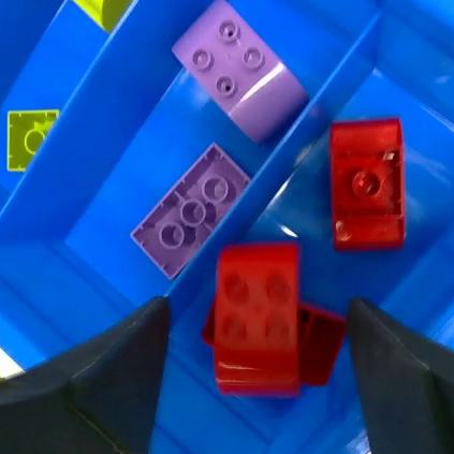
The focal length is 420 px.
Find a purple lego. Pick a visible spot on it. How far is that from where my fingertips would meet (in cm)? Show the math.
Where the fingertips would meet: at (257, 307), depth ≈ 14.9 cm
Purple lego: at (244, 76), depth ≈ 17.8 cm
Forward = object depth - fingertip depth = 17.8 - 14.9 = 2.9 cm
Right of the fingertips ≈ -0.6 cm
Down from the fingertips ≈ -9.3 cm
Distance = √(forward² + right² + down²) = √(2.9² + (-0.6)² + (-9.3)²) = 9.8 cm
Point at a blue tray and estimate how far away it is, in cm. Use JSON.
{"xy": [32, 250], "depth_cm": 21.5}
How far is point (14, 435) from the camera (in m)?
0.053
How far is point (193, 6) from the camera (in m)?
0.195
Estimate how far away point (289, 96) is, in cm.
18.3
